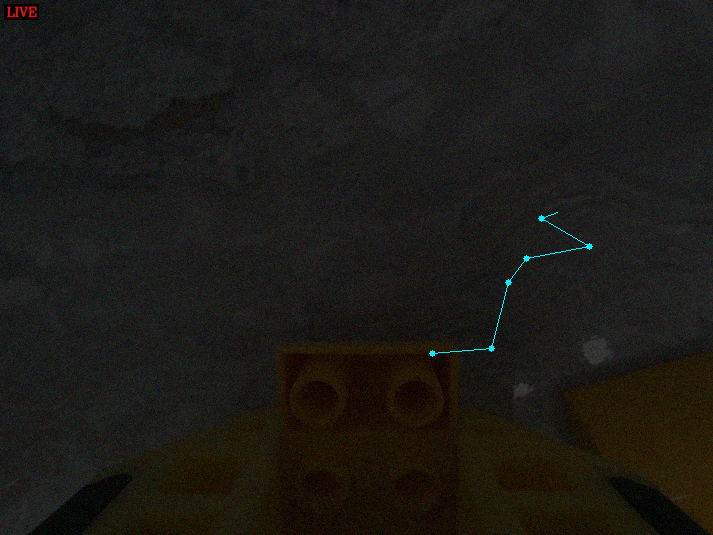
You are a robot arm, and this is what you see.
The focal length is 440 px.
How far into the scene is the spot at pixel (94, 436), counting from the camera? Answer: around 100 mm
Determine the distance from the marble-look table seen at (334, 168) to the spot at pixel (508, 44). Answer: around 42 mm
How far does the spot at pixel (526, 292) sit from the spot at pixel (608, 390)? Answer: around 26 mm
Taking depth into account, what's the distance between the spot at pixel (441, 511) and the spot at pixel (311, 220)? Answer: around 59 mm
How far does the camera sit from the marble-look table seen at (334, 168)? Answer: around 89 mm
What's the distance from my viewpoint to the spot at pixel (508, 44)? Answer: around 85 mm
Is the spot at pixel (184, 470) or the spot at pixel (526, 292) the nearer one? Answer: the spot at pixel (184, 470)
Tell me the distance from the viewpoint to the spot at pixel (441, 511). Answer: around 74 mm
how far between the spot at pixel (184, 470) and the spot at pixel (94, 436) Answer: around 48 mm
